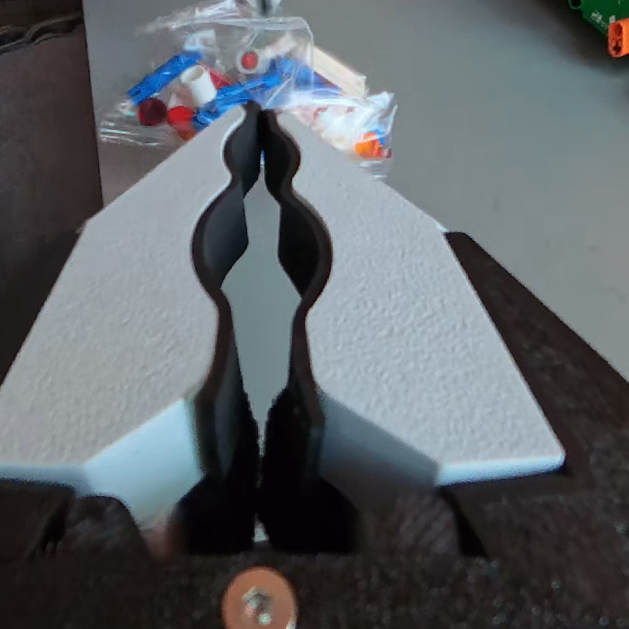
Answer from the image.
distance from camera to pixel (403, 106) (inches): 9.7
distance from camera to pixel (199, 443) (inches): 2.9
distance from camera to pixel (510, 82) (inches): 10.3
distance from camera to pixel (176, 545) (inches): 6.5
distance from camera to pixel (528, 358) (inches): 3.2
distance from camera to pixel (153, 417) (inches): 2.8
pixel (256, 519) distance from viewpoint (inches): 6.8
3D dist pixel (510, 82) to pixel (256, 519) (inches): 8.0
